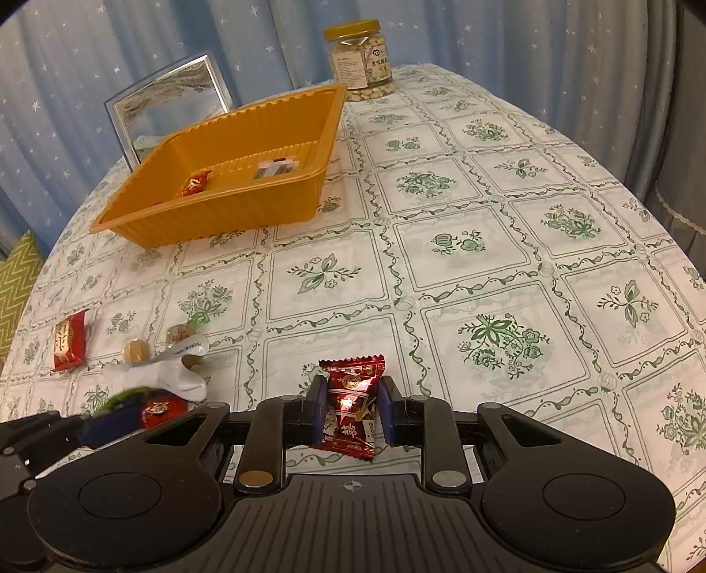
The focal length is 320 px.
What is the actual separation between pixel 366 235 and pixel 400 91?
14.74 inches

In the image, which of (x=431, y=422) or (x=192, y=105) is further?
(x=192, y=105)

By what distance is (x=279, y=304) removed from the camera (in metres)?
0.225

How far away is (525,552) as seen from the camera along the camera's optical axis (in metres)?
0.035

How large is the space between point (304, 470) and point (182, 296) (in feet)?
0.603

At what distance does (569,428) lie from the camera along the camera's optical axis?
0.434ft

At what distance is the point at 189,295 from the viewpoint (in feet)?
0.833

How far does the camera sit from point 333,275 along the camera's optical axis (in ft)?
0.761

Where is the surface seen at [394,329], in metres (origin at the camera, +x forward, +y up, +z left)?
(0.194, -0.015, -0.025)

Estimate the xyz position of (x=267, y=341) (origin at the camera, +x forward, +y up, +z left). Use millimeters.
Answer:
(208, -24, 54)

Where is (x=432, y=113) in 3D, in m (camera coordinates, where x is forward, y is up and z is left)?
(0.378, 0.255, -0.107)

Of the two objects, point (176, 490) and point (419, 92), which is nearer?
point (176, 490)

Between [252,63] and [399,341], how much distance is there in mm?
720

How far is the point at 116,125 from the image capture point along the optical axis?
15.69 inches

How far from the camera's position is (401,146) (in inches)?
13.08

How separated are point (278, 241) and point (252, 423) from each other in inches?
8.37

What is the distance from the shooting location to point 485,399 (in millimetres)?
155

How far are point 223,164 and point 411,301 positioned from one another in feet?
1.130

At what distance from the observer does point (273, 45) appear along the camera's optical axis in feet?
1.804

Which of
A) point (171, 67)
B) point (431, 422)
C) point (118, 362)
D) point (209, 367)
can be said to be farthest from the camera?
point (171, 67)

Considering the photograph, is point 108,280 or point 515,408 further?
point 108,280

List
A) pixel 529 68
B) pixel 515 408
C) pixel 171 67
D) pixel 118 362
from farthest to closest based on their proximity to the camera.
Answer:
1. pixel 529 68
2. pixel 171 67
3. pixel 118 362
4. pixel 515 408

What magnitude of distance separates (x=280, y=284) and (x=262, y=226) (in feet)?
0.259
